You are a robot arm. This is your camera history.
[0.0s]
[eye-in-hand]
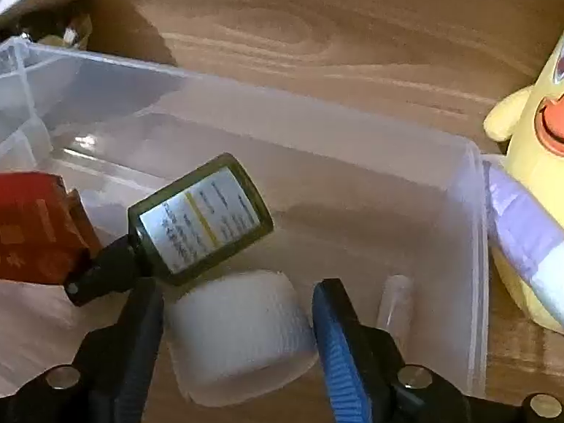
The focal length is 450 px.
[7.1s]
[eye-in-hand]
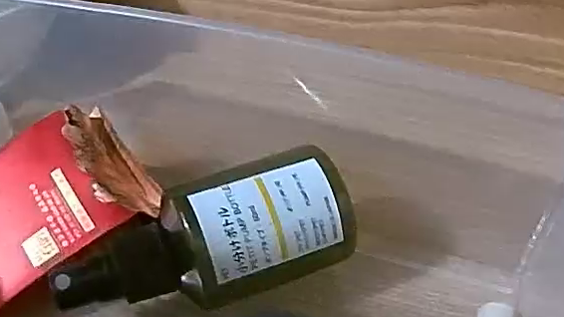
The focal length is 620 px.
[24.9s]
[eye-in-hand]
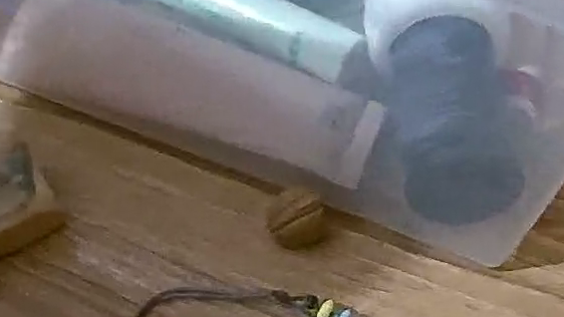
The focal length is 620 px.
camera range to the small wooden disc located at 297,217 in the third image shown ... 5 inches.
